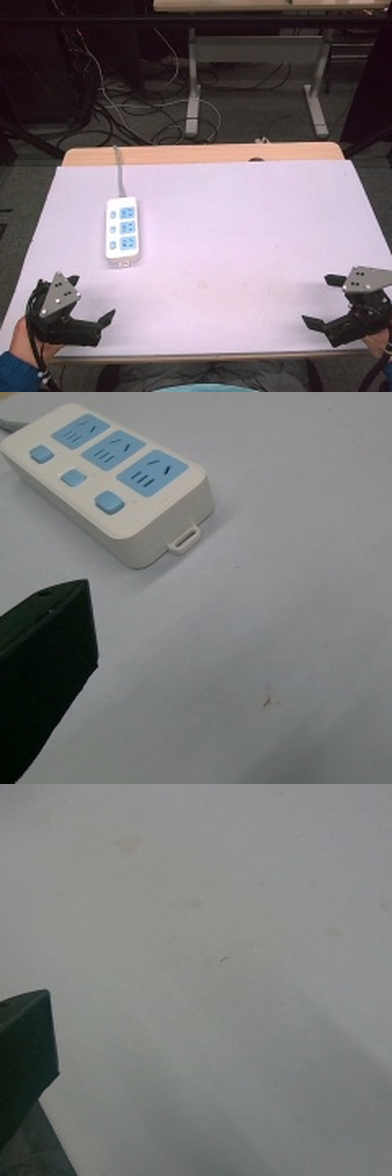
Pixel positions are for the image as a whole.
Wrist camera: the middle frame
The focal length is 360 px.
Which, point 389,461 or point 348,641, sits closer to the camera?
point 348,641

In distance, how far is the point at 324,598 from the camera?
176 mm

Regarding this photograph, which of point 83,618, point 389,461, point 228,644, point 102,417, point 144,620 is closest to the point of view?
point 83,618

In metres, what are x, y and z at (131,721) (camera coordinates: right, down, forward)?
(-0.029, 0.061, 0.166)

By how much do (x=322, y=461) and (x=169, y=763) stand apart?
20.5 centimetres

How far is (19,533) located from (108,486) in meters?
0.08

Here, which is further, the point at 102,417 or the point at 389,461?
the point at 102,417

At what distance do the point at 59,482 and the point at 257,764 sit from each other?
0.653 feet

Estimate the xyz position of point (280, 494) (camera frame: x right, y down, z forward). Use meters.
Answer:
(0.055, -0.061, 0.225)

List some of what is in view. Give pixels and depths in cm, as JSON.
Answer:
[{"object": "power strip", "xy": [108, 477], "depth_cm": 22.5}]

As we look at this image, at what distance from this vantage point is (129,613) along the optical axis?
0.20 meters

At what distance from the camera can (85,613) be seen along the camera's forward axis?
0.09 m

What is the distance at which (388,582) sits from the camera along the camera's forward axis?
6.76 inches

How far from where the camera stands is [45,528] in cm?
25.7

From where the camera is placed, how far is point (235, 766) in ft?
0.47

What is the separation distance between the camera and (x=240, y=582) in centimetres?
19.3

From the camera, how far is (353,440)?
0.783 feet

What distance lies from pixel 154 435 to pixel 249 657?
21.0cm
